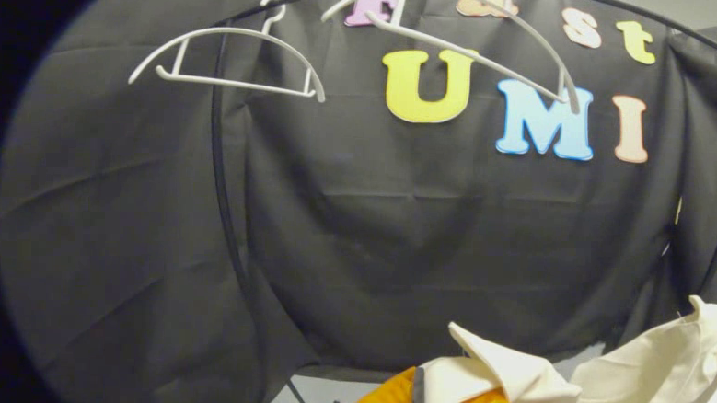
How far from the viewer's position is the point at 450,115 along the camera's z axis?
0.928 meters

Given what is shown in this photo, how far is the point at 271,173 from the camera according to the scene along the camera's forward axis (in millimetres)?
1055

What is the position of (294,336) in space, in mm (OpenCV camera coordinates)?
(-295, 607, 1071)

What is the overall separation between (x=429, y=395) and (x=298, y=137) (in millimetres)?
1025

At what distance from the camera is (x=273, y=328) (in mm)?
1017

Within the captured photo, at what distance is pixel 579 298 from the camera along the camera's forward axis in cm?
84.6

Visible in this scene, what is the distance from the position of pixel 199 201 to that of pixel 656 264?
179.3 centimetres

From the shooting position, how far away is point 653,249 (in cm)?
72.6

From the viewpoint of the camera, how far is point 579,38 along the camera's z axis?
0.763 meters

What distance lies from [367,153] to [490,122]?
0.431 m

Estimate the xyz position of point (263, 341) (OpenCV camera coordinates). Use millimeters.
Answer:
(-396, 582, 966)

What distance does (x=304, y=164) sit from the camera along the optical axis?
3.369ft

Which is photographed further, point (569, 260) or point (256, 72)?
point (256, 72)

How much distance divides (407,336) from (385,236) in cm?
45.0

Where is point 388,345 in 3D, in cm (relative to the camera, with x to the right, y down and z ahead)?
(9.0, 63.0, 101.0)

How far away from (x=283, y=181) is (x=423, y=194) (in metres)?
0.504

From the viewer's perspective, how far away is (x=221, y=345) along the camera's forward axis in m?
0.830

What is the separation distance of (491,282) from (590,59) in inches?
43.36

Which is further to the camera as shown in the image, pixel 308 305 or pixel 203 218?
pixel 308 305

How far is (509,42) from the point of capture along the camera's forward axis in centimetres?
85.4

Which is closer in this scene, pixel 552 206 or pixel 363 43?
pixel 552 206
